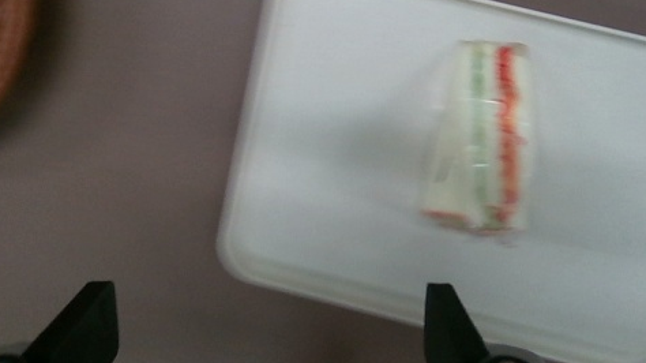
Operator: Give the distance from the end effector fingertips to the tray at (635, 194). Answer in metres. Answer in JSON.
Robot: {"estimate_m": 0.352}
